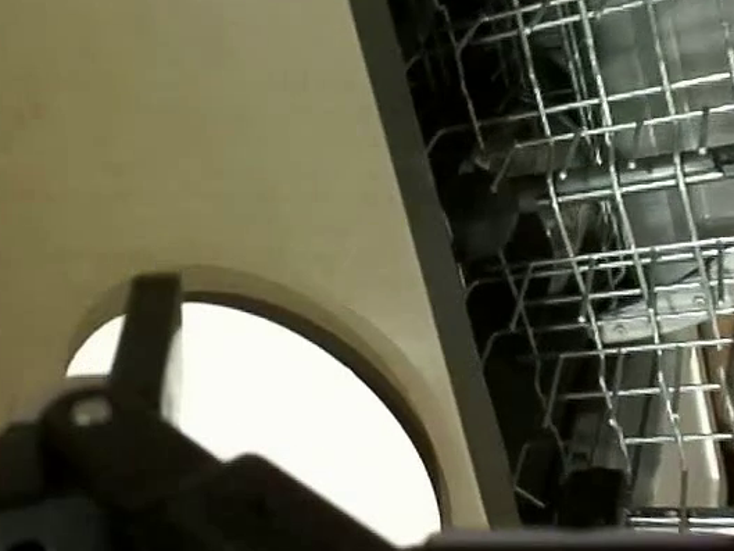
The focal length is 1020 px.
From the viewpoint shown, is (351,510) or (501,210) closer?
(351,510)

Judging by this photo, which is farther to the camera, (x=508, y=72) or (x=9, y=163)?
(x=508, y=72)

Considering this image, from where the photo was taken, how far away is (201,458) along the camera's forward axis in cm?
10.6

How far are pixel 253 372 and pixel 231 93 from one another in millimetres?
127

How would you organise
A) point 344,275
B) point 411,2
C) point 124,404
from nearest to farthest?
point 124,404 < point 344,275 < point 411,2

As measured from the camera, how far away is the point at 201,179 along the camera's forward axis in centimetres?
44.3

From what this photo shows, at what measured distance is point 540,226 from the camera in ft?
2.546

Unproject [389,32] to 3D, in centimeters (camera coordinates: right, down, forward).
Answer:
(0.9, -10.1, 41.9)

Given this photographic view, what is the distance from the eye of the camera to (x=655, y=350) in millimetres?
815

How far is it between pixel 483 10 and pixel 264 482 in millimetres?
665

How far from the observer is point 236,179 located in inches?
17.19

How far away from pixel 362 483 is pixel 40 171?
0.209 m

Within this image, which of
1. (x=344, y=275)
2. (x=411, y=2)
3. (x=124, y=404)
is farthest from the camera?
(x=411, y=2)

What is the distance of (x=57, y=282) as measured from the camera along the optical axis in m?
0.497

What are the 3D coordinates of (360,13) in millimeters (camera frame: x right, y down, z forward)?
(-3, -103, 394)

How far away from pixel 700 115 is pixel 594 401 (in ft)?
0.865

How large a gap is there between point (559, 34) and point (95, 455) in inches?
26.27

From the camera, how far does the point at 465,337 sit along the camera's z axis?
0.459m

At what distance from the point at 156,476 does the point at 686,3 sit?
26.37 inches

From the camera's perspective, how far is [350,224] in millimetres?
427

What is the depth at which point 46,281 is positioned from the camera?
1.636 feet

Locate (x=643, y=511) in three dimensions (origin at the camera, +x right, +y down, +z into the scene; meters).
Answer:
(0.211, 0.181, 0.822)
